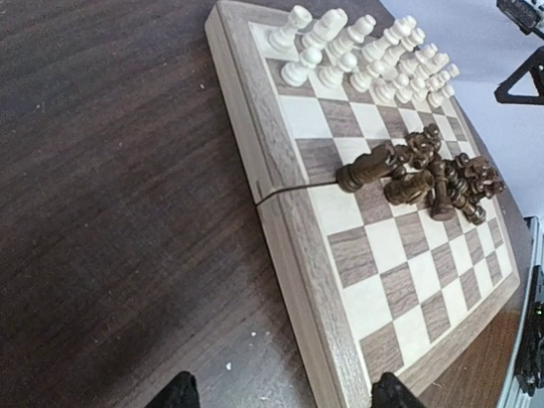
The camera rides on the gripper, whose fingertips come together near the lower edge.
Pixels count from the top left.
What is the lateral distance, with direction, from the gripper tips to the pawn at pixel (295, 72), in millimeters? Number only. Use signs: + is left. -5
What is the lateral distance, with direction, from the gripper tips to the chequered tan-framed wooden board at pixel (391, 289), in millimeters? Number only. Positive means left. -63
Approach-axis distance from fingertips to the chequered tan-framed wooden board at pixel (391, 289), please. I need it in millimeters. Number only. 94
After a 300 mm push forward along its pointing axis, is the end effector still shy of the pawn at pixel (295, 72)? No
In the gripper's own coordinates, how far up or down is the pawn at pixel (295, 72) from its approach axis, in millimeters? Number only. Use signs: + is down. -88
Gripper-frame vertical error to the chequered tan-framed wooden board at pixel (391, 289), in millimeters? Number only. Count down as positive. 31
